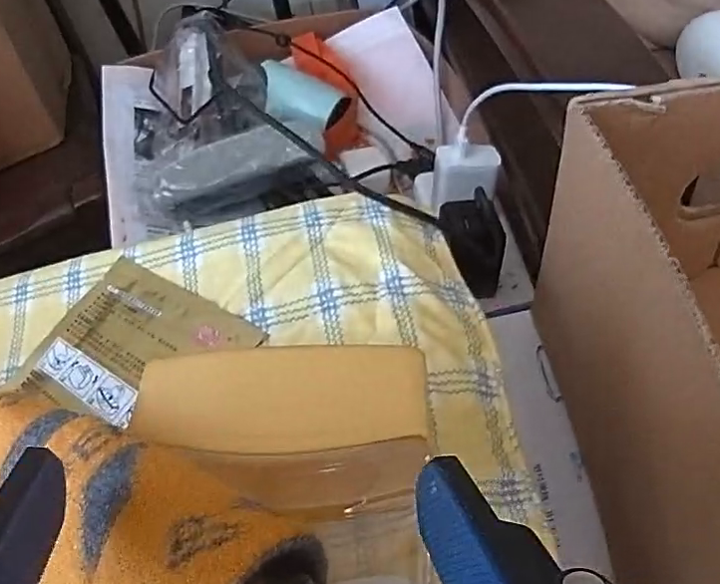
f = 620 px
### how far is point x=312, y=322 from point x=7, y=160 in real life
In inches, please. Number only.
22.4

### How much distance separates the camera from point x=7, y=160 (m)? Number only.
0.625

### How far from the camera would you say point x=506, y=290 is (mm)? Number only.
468

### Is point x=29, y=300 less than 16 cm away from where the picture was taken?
No.

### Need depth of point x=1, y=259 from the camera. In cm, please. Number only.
57.2

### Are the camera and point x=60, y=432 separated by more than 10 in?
No.

